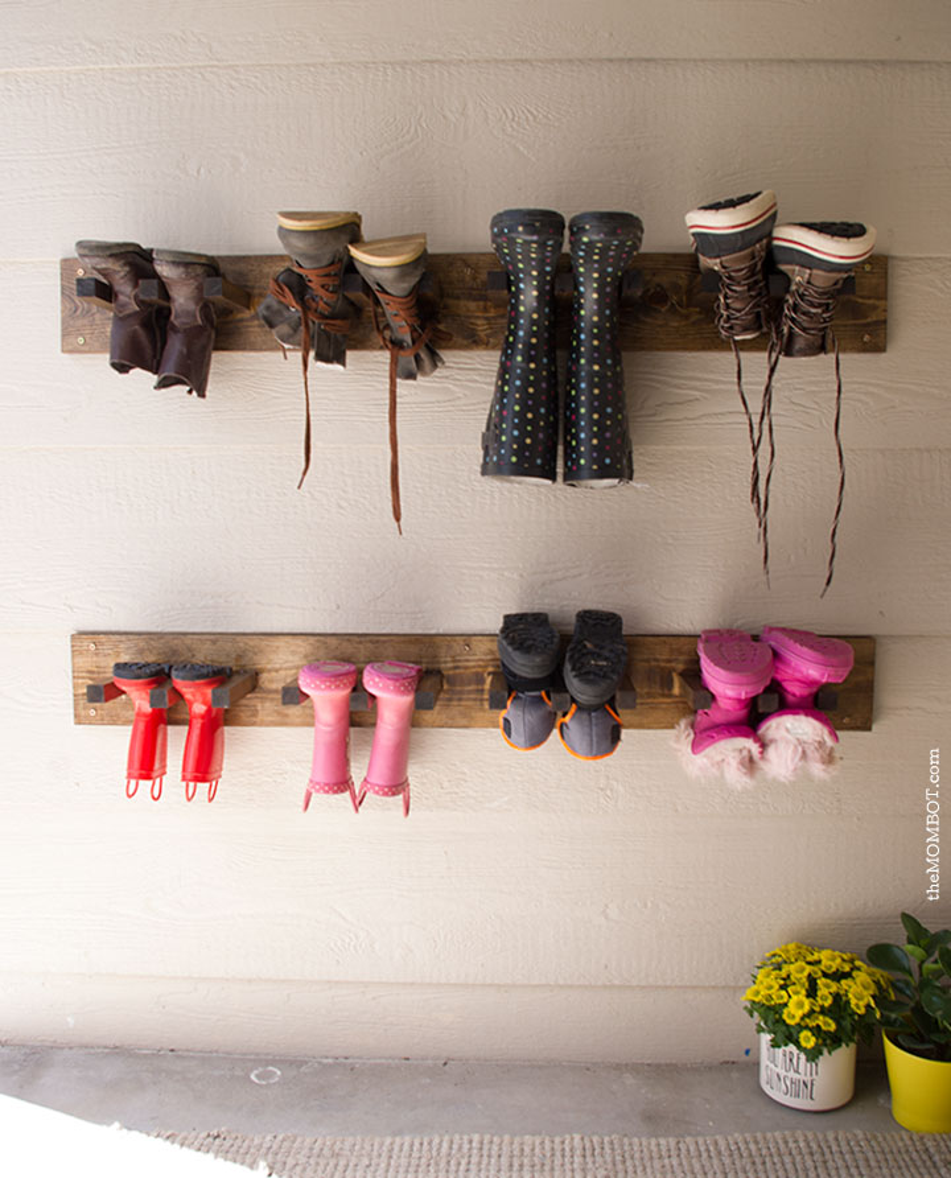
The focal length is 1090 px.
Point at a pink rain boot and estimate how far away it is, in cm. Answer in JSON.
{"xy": [329, 727], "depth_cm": 159.8}
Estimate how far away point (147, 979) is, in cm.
174.6
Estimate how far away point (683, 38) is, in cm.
159.1
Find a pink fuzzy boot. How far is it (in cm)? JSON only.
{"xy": [798, 703], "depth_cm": 155.9}
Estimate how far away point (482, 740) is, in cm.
168.8
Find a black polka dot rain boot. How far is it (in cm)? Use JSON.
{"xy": [598, 353], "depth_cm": 150.6}
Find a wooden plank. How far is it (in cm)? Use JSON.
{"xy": [482, 313], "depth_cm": 161.5}
